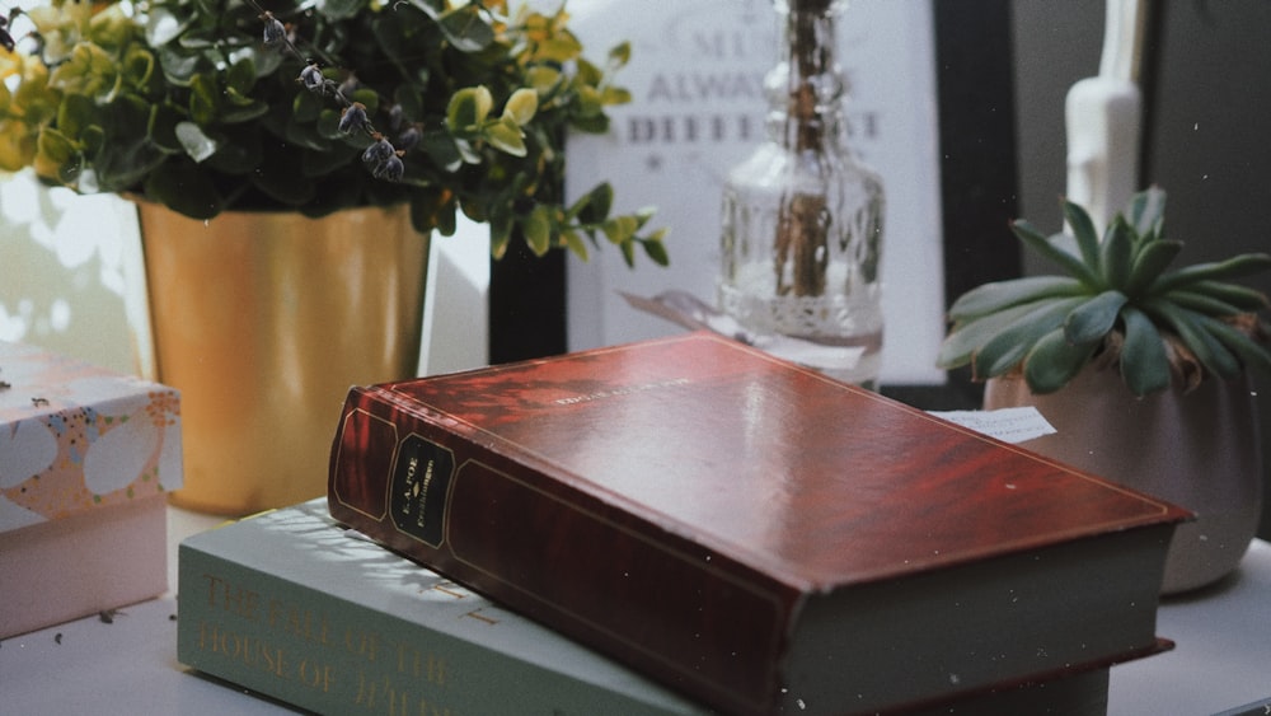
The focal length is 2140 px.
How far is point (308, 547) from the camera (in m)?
0.78
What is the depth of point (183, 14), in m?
0.87
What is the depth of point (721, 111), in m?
1.09
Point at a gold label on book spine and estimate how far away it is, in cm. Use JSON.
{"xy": [421, 488], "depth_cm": 76.7}
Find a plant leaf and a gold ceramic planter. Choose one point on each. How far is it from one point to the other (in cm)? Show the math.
Plant leaf: pixel (1012, 294), depth ≈ 86.1 cm
Gold ceramic planter: pixel (276, 340), depth ≈ 92.3 cm
Offset in the image plane ≈ 30.7 cm
Depth offset = 92.3 - 86.1 = 6.2 cm
Total distance = √(offset in the image plane² + depth offset²) = √(30.7² + 6.2²) = 31.3 cm
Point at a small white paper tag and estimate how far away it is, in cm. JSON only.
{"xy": [1002, 422], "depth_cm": 82.5}
